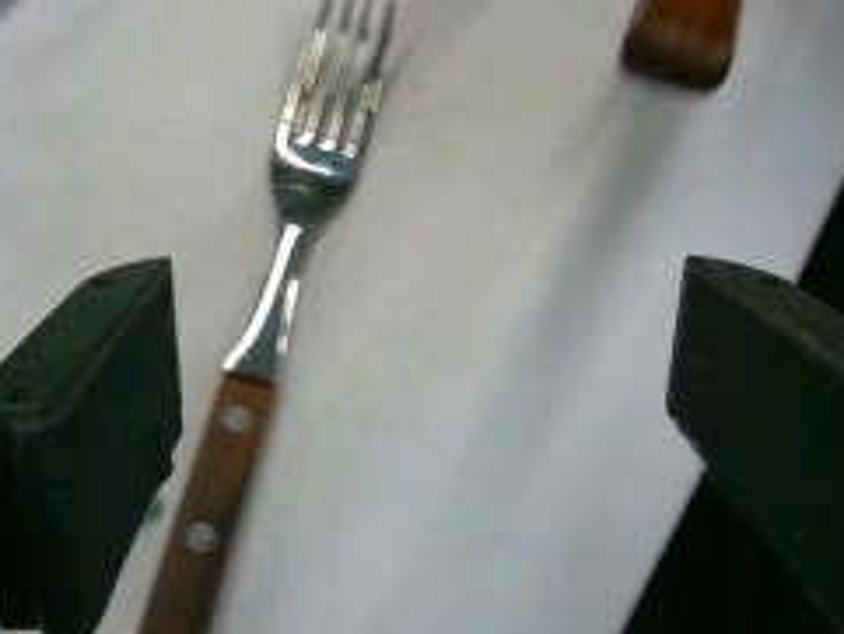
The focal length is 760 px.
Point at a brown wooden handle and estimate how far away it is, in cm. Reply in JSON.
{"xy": [190, 576], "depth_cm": 16.5}
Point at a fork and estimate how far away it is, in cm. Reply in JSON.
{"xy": [334, 96], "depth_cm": 21.2}
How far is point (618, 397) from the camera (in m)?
0.199
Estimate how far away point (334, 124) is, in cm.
21.0
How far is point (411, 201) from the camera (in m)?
0.207
